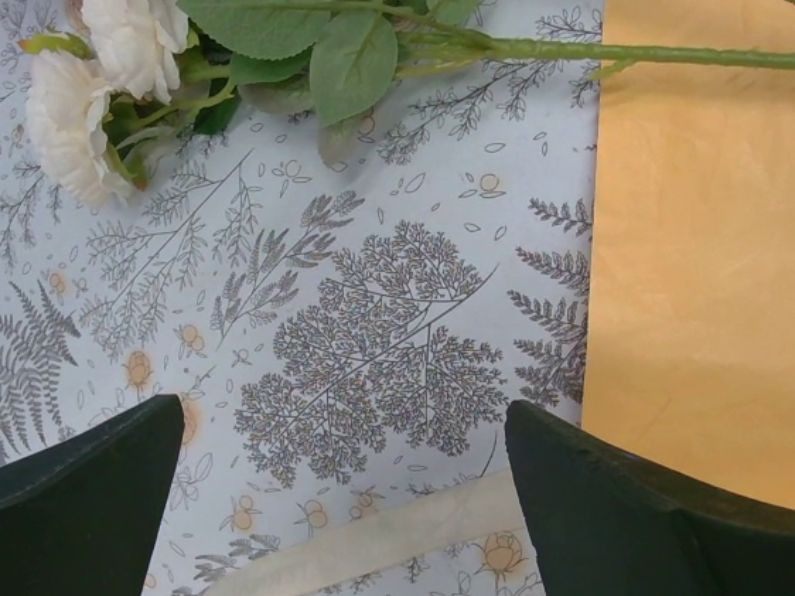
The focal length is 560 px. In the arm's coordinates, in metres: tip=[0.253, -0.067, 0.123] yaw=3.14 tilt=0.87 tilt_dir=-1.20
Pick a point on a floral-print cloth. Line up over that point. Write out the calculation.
Floral-print cloth: at (347, 322)
Spot straight below the gripper: (441, 366)
Error right in the picture ~ -0.046 m
Error up in the picture ~ 0.018 m
Picture right, in the arm's axes = (cos(yaw), sin(yaw)) = (cos(3.14), sin(3.14)) = (-1.000, 0.002)
Picture up, in the arm's axes = (-sin(yaw), cos(yaw)) = (-0.002, -1.000)
Move = error right * picture right + error up * picture up = -0.046 * (-1.000, 0.002) + 0.018 * (-0.002, -1.000) = (0.046, -0.018) m
Target = tip + move = (0.253, -0.067) + (0.046, -0.018) = (0.299, -0.085) m
Length of the move = sqrt(0.046**2 + (-0.018)**2) = 0.049 m
Lined up to begin with (within 0.02 m)? 0.049 >= 0.02, so no
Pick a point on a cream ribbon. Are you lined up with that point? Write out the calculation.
Cream ribbon: at (478, 508)
Spot straight below the gripper: (441, 366)
Error right in the picture ~ 0.018 m
Error up in the picture ~ -0.064 m
Picture right, in the arm's axes = (cos(yaw), sin(yaw)) = (cos(3.14), sin(3.14)) = (-1.000, 0.002)
Picture up, in the arm's axes = (-sin(yaw), cos(yaw)) = (-0.002, -1.000)
Move = error right * picture right + error up * picture up = 0.018 * (-1.000, 0.002) + (-0.064) * (-0.002, -1.000) = (-0.018, 0.064) m
Target = tip + move = (0.253, -0.067) + (-0.018, 0.064) = (0.235, -0.003) m
Length of the move = sqrt((-0.018)**2 + 0.064**2) = 0.066 m
Lined up (within 0.02 m)? 0.066 >= 0.02, so no
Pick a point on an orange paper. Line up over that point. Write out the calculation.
Orange paper: at (699, 381)
Spot straight below the gripper: (441, 366)
Error right in the picture ~ 0.099 m
Error up in the picture ~ 0.000 m
Picture right, in the arm's axes = (cos(yaw), sin(yaw)) = (cos(3.14), sin(3.14)) = (-1.000, 0.002)
Picture up, in the arm's axes = (-sin(yaw), cos(yaw)) = (-0.002, -1.000)
Move = error right * picture right + error up * picture up = 0.099 * (-1.000, 0.002) + 0.000 * (-0.002, -1.000) = (-0.099, 0.000) m
Target = tip + move = (0.253, -0.067) + (-0.099, 0.000) = (0.154, -0.067) m
Length of the move = sqrt((-0.099)**2 + 0.000**2) = 0.099 m
Lined up to begin with (within 0.02 m)? 0.099 >= 0.02, so no
